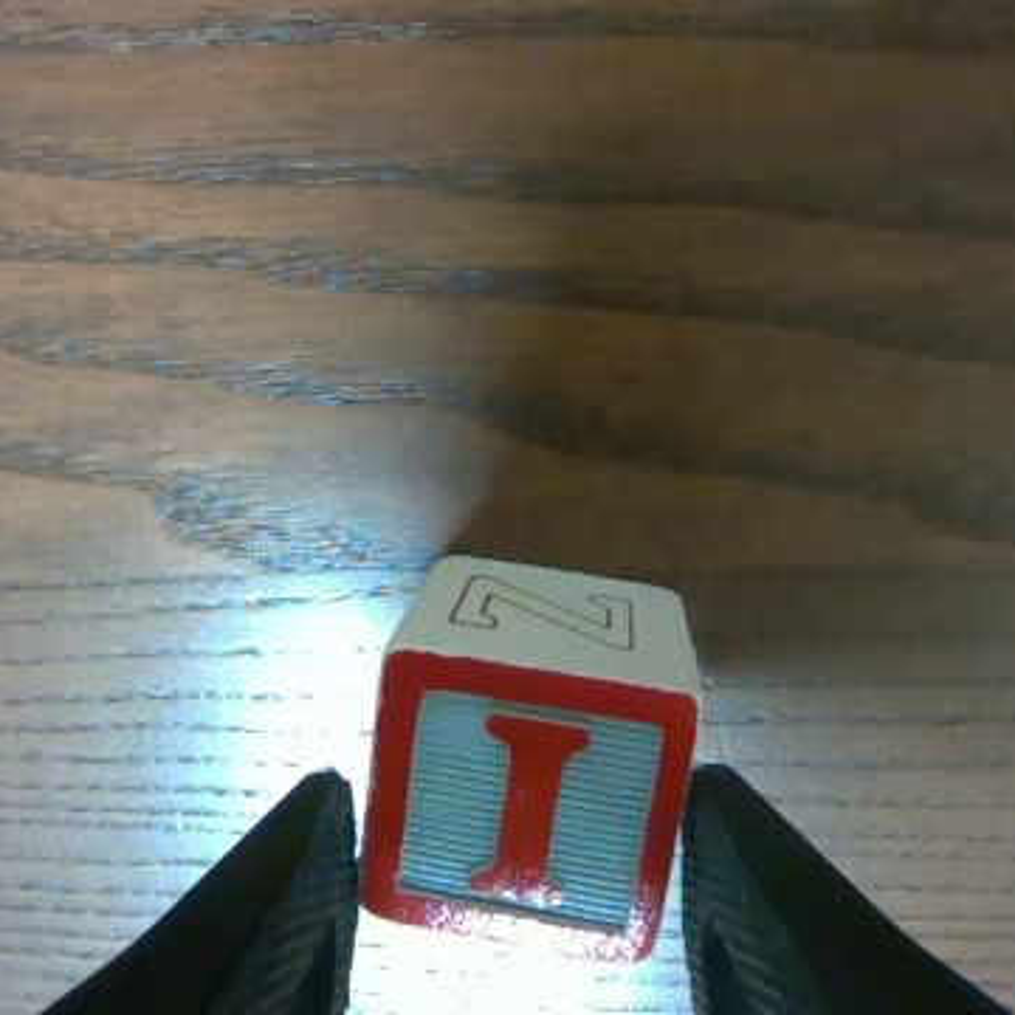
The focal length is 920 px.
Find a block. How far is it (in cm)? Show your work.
Position in the image: (537, 686)
Endpoints: (377, 730), (686, 782)
Apparent size = sqrt((686 - 377)^2 + (782 - 730)^2) = 313 px
Real size ≈ 2.9 cm
Distance from the camera = focal length * real size / apparent size = 920 * 2.9 / 313 = 8.5 cm
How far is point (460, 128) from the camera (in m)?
0.10
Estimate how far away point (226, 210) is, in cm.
10.7
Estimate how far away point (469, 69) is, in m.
0.10
